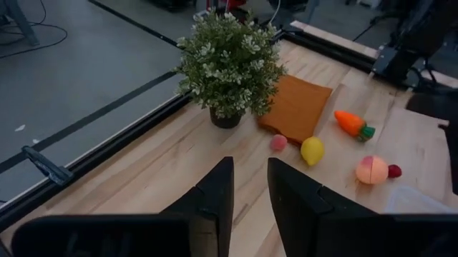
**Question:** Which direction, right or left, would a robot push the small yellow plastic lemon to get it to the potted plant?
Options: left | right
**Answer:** left

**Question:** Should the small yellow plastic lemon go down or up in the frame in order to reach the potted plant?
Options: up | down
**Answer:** up

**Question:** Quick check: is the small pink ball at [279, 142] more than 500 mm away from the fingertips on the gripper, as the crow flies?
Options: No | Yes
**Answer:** No

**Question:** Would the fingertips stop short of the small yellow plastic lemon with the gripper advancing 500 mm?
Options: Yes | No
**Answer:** No

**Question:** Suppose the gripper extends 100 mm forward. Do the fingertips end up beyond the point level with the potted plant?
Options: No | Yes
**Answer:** No

